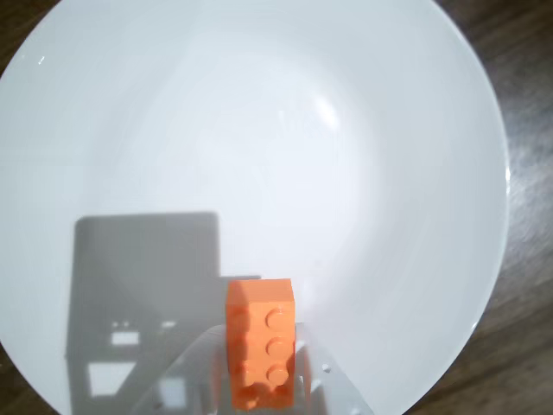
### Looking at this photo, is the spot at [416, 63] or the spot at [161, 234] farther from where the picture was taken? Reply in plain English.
the spot at [161, 234]

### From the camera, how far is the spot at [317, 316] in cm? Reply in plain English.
10.2 cm from the camera.

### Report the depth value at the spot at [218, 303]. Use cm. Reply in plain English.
About 10.7 cm from the camera.

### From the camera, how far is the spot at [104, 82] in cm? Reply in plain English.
It's roughly 10.5 cm from the lens.

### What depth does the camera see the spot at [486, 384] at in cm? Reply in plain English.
About 9.2 cm from the camera.

